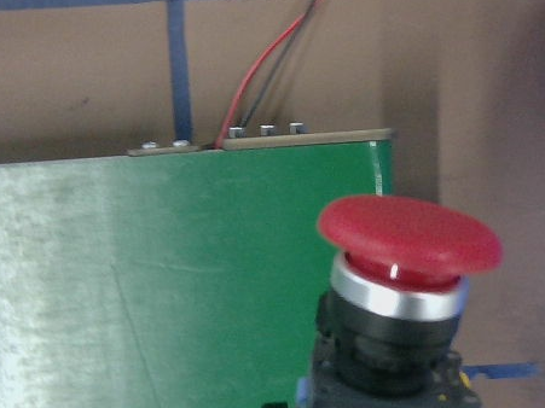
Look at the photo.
Prompt: Can you tell me whether point (294, 223) or point (381, 63) is closer to the camera?
(1) point (381, 63)
(2) point (294, 223)
Response: (2) point (294, 223)

Prompt: Find the depth of point (535, 170).
(1) 33.1 centimetres
(2) 64.3 centimetres
Response: (1) 33.1 centimetres

Prompt: Find the distance between point (285, 266) and the camera.
(1) 55.9 centimetres
(2) 112.7 centimetres
(3) 227.4 centimetres
(4) 27.7 centimetres
Response: (4) 27.7 centimetres

Prompt: I want to know how far point (277, 203) is from the camera.
(1) 43.1 centimetres
(2) 68.1 centimetres
(3) 27.3 centimetres
Response: (3) 27.3 centimetres

Prompt: Tell me the distance between the camera and point (509, 141).
(1) 32.9 centimetres
(2) 15.6 centimetres
(3) 3.5 centimetres
(4) 7.4 centimetres
Response: (1) 32.9 centimetres

Prompt: Point (104, 403) — depth?
(1) 128.5 centimetres
(2) 61.0 centimetres
(3) 29.0 centimetres
(4) 270.4 centimetres
Response: (3) 29.0 centimetres

